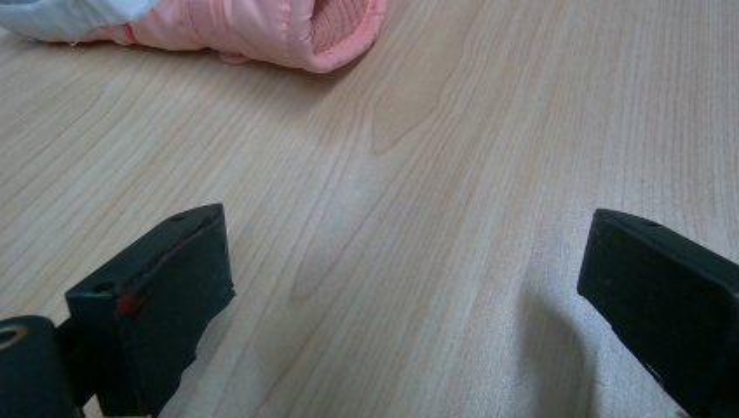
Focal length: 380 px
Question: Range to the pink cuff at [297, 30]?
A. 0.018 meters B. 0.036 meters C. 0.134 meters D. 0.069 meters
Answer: C

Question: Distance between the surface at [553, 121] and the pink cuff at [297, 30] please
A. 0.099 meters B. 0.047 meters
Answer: A

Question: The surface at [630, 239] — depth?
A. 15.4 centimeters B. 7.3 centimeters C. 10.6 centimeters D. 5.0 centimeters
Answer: B

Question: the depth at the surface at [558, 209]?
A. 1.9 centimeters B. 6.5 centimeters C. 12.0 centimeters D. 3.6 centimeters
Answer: C

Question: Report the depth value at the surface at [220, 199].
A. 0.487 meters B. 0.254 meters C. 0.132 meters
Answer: C

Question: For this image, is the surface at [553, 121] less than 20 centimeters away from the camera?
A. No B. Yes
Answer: B

